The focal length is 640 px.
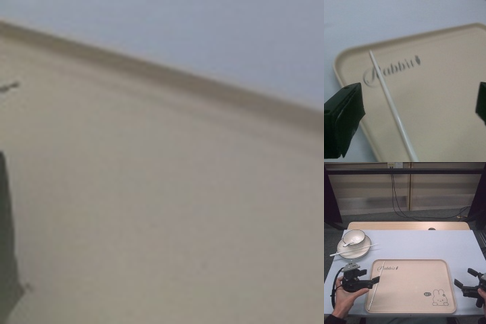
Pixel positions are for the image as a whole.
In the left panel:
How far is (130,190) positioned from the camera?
270 mm

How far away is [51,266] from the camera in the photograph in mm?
242

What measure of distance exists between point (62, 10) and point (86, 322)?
0.290m

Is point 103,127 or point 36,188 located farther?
point 103,127

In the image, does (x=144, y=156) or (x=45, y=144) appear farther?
(x=45, y=144)

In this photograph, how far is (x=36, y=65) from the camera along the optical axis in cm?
38.2

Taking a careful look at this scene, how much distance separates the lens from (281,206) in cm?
24.3

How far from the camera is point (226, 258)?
0.227 meters

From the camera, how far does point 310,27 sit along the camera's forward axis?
0.366 meters

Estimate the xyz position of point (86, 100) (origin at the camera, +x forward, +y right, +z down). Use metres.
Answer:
(0.337, -0.038, -0.032)

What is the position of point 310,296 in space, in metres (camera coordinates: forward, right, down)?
(0.206, 0.049, 0.044)

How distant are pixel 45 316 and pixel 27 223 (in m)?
0.052

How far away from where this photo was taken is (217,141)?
28.6cm

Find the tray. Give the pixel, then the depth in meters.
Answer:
(217, 208), 0.250 meters

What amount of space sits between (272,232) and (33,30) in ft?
0.762

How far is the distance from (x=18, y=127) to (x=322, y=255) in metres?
0.174

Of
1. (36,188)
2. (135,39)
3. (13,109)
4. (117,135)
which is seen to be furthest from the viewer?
(135,39)

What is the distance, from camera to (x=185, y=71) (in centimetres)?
32.2
